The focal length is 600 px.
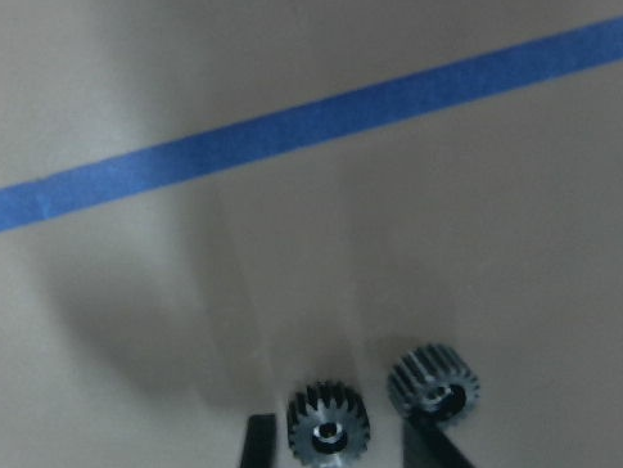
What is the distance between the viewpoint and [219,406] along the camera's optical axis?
0.16 m

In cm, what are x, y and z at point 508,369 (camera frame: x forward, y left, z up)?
(16.5, -5.4, -3.7)

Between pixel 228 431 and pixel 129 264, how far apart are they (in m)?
0.05

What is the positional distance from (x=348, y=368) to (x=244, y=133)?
0.07m

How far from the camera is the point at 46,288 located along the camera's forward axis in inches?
5.79

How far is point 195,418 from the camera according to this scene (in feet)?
0.53

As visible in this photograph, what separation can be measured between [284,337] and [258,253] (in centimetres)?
2.4

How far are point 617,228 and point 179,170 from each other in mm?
114

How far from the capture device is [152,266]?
148 millimetres

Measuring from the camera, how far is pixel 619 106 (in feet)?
0.49

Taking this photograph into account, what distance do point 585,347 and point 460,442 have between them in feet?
0.14

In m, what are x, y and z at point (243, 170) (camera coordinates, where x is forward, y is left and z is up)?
(0.144, 0.017, 0.015)

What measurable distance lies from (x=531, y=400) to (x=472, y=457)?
0.02m

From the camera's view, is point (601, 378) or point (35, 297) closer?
point (35, 297)

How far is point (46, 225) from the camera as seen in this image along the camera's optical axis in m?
0.14

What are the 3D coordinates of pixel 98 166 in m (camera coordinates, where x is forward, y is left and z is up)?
(0.141, 0.051, 0.016)

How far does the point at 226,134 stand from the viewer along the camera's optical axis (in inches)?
5.59

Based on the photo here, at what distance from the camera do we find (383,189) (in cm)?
14.9

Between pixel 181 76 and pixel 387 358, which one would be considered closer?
pixel 181 76

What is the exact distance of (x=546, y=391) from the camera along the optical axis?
0.17m
